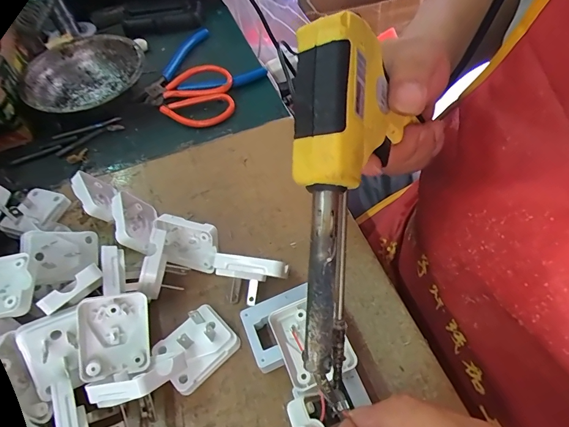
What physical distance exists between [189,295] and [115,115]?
0.769 feet

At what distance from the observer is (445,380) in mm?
221

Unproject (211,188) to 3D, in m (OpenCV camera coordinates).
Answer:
(-0.065, -0.023, 0.324)

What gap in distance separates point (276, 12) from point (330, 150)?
50.7 cm

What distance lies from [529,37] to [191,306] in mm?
283

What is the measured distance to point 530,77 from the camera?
0.736 feet

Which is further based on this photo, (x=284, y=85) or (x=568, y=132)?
(x=284, y=85)

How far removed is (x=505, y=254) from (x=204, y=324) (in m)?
0.181

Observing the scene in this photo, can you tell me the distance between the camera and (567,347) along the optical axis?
16.9 cm

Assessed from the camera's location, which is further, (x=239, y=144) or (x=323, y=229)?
(x=239, y=144)

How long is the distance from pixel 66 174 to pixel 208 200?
152 mm

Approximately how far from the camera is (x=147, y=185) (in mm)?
334

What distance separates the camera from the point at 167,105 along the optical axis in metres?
0.387

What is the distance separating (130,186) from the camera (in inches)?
13.20

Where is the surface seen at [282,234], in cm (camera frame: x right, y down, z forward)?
(-0.2, 1.7, 29.1)

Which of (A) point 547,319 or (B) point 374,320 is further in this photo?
(B) point 374,320

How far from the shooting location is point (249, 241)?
29.2cm

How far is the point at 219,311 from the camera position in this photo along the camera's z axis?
10.29 inches

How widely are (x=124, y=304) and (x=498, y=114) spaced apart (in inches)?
10.87

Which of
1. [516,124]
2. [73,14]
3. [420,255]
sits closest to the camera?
[516,124]

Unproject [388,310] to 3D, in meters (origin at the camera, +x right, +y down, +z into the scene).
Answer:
(0.072, 0.066, 0.250)

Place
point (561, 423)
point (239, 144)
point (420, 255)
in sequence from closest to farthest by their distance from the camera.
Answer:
point (561, 423) < point (420, 255) < point (239, 144)

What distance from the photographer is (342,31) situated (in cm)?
16.5
